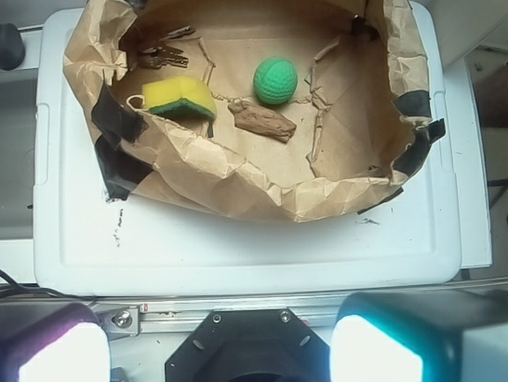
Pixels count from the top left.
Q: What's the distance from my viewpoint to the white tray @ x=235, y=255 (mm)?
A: 290
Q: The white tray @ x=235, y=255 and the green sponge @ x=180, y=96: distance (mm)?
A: 151
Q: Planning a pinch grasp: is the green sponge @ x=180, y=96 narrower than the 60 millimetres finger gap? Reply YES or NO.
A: YES
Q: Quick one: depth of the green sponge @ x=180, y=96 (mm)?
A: 261
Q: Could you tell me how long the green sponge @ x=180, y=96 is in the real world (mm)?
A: 66
